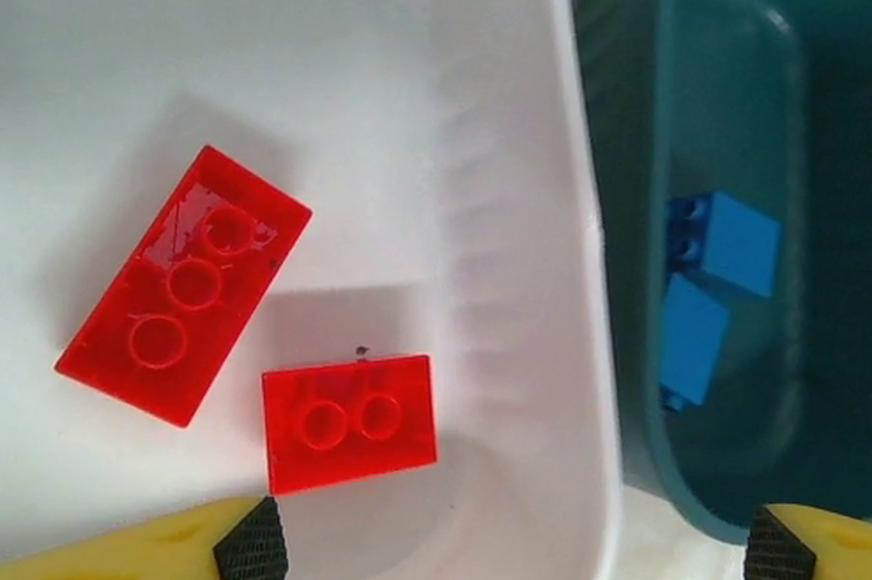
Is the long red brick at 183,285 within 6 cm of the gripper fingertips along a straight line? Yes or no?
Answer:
no
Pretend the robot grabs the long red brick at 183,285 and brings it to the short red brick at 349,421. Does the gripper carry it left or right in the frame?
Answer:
right
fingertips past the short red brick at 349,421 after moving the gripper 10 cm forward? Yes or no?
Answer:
yes
